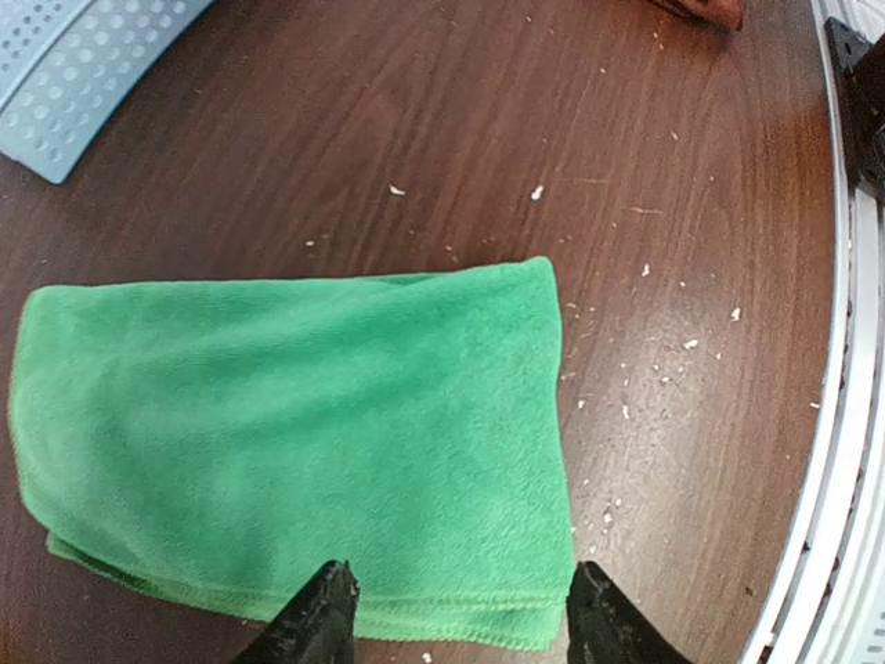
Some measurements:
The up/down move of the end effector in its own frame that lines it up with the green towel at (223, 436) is 0.02m down.
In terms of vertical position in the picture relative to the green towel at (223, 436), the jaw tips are further down.
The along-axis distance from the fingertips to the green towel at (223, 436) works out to 0.08m.
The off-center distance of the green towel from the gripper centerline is 0.10m left.
